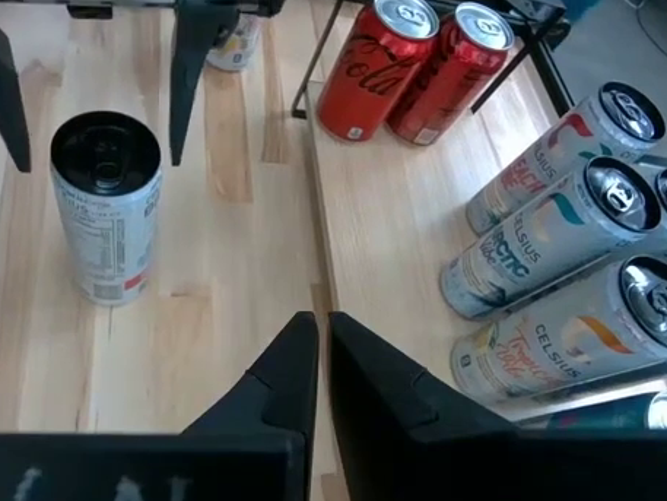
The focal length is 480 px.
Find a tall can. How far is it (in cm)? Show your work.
Position in the image: (104, 143)
Edge pixels: (59, 208), (153, 208)
Size in the image = 153 − 59 = 94 px
Real size ≈ 5.0 cm
Depth = focal length × real size ÷ size in the image = 480 × 5.0 ÷ 94 = 25.5 cm
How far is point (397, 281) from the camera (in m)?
0.399
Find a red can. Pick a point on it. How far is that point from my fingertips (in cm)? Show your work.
Where the fingertips would meet: at (331, 335), depth ≈ 10.9 cm
Red can: at (390, 47), depth ≈ 35.5 cm
Ahead = object depth − fingertip depth = 35.5 − 10.9 = 24.6 cm
Right of the fingertips ≈ 6.8 cm
Down from the fingertips ≈ -17.4 cm
Distance = √(ahead² + right² + down²) = √(24.6² + 6.8² + (-17.4)²) = 30.9 cm
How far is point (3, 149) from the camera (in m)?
0.398
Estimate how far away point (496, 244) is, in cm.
34.3
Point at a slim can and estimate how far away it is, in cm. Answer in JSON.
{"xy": [594, 213], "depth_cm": 27.4}
